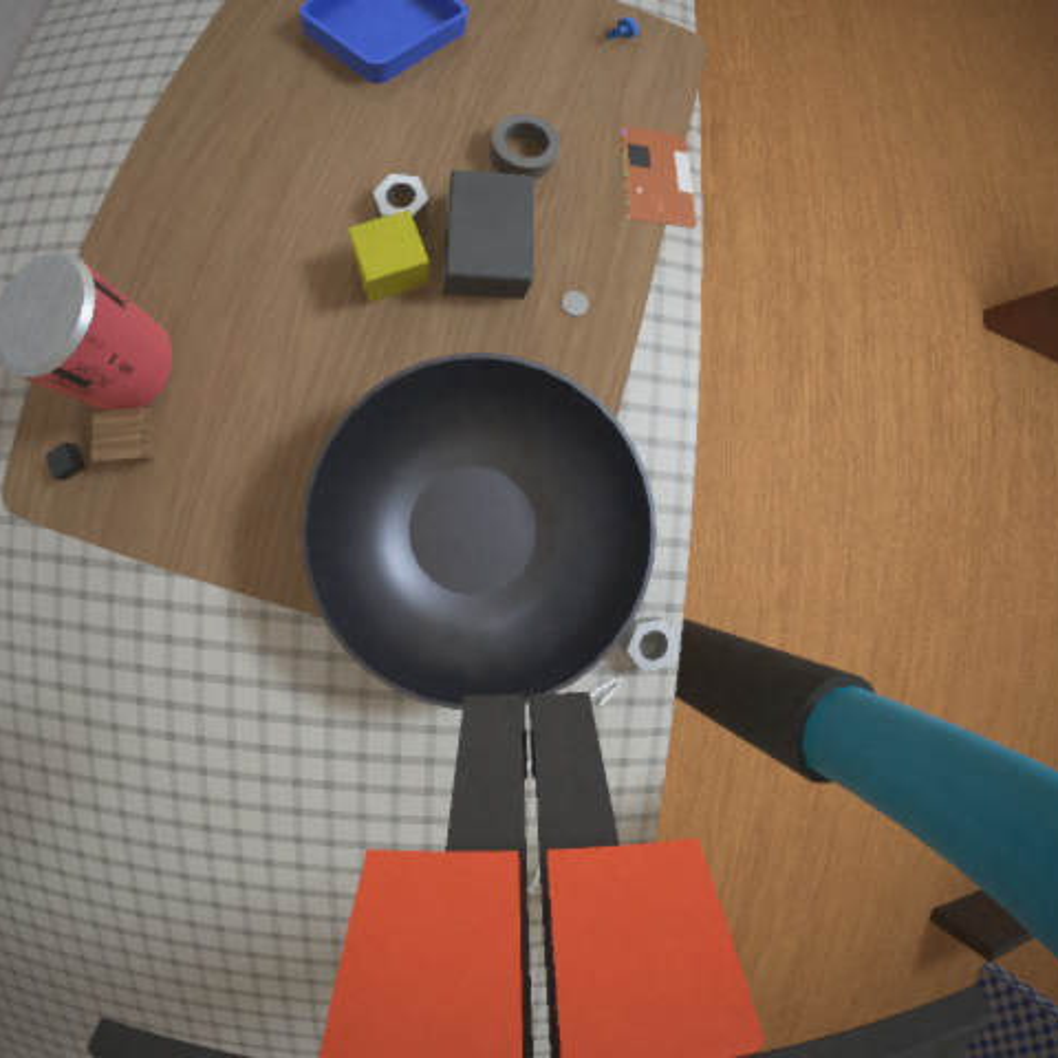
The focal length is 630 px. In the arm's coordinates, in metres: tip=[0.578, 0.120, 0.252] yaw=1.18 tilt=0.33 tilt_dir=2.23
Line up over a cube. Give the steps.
Cube: pixel (389, 256)
Where the gripper would land: (453, 592)
Offset right in the image ≈ -0.037 m
Offset up in the image ≈ 0.202 m
Image right, in the arm's axes = (cos(yaw), sin(yaw)) = (cos(1.18), sin(1.18)) = (0.381, 0.925)
Image up, in the arm's axes = (-sin(yaw), cos(yaw)) = (-0.925, 0.381)
Move = offset right * image right + offset up * image up = -0.037 * (0.381, 0.925) + 0.202 * (-0.925, 0.381) = (-0.201, 0.043) m
New position = tip + move = (0.578, 0.120) + (-0.201, 0.043) = (0.377, 0.163) m
Distance to move = sqrt((-0.201)^2 + 0.043^2) = 0.206 m
Lined up to begin with (within 0.02 m)? 0.206 >= 0.02, so no
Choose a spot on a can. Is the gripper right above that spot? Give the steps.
Can: pixel (80, 336)
Where the gripper would land: (453, 592)
Offset right in the image ≈ -0.187 m
Offset up in the image ≈ 0.138 m
Image right, in the arm's axes = (cos(yaw), sin(yaw)) = (cos(1.18), sin(1.18)) = (0.381, 0.925)
Image up, in the arm's axes = (-sin(yaw), cos(yaw)) = (-0.925, 0.381)
Move = offset right * image right + offset up * image up = -0.187 * (0.381, 0.925) + 0.138 * (-0.925, 0.381) = (-0.199, -0.120) m
New position = tip + move = (0.578, 0.120) + (-0.199, -0.120) = (0.379, 0.000) m
Distance to move = sqrt((-0.199)^2 + (-0.120)^2) = 0.232 m
Lined up (within 0.02 m)? 0.232 >= 0.02, so no
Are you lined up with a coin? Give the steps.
Coin: pixel (574, 303)
Where the gripper would land: (453, 592)
Offset right in the image ≈ 0.084 m
Offset up in the image ≈ 0.187 m
Image right, in the arm's axes = (cos(yaw), sin(yaw)) = (cos(1.18), sin(1.18)) = (0.381, 0.925)
Image up, in the arm's axes = (-sin(yaw), cos(yaw)) = (-0.925, 0.381)
Move = offset right * image right + offset up * image up = 0.084 * (0.381, 0.925) + 0.187 * (-0.925, 0.381) = (-0.141, 0.149) m
New position = tip + move = (0.578, 0.120) + (-0.141, 0.149) = (0.437, 0.269) m
Distance to move = sqrt((-0.141)^2 + 0.149^2) = 0.205 m
Lined up (within 0.02 m)? 0.205 >= 0.02, so no
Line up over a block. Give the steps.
Block: pixel (488, 234)
Where the gripper would land: (453, 592)
Offset right in the image ≈ 0.022 m
Offset up in the image ≈ 0.219 m
Image right, in the arm's axes = (cos(yaw), sin(yaw)) = (cos(1.18), sin(1.18)) = (0.381, 0.925)
Image up, in the arm's axes = (-sin(yaw), cos(yaw)) = (-0.925, 0.381)
Move = offset right * image right + offset up * image up = 0.022 * (0.381, 0.925) + 0.219 * (-0.925, 0.381) = (-0.194, 0.104) m
New position = tip + move = (0.578, 0.120) + (-0.194, 0.104) = (0.384, 0.224) m
Distance to move = sqrt((-0.194)^2 + 0.104^2) = 0.220 m
Lined up to begin with (within 0.02 m)? 0.220 >= 0.02, so no
